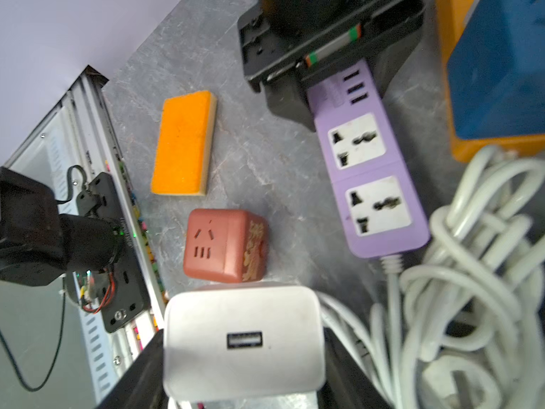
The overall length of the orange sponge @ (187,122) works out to 4.5 in.
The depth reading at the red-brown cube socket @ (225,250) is 7.5 in.
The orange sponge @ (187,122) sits 11.0 in from the camera.
